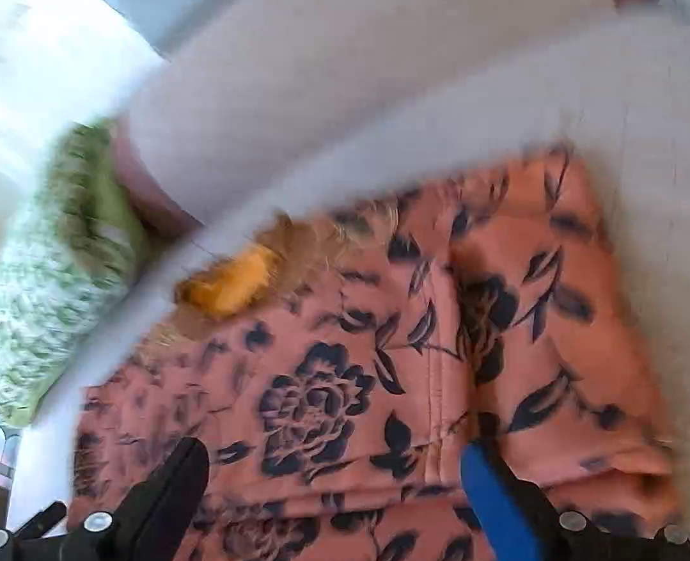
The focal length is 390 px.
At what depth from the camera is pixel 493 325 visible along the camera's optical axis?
16.3cm

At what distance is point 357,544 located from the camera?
144 millimetres

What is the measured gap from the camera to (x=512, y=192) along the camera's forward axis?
0.190 metres

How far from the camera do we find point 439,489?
13.8 cm

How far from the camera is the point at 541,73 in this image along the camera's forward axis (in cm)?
28.1

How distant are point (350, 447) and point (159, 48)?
0.611 m

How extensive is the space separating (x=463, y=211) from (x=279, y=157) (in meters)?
0.301

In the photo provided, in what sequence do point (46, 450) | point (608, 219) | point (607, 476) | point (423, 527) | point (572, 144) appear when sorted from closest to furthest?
point (607, 476) < point (423, 527) < point (608, 219) < point (572, 144) < point (46, 450)

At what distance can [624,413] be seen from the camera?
0.110 m

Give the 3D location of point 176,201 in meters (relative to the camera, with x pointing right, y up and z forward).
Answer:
(-0.229, 0.115, 0.505)

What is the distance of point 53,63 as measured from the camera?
571mm

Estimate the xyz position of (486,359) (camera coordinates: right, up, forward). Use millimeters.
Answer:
(60, -32, 157)

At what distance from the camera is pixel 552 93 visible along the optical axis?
25.8cm

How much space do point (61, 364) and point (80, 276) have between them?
0.637 feet

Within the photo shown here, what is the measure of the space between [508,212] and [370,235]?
88mm

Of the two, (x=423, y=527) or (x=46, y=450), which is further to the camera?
(x=46, y=450)

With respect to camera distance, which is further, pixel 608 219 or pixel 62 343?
pixel 62 343

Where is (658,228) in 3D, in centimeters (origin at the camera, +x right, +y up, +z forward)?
(16.1, 3.3, 15.6)

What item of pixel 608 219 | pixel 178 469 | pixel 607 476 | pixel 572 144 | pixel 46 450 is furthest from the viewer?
pixel 46 450

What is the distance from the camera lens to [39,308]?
448mm

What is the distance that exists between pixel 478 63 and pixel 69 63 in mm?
772

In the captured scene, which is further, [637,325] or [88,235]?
[88,235]

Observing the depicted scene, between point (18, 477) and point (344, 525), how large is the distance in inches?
30.59
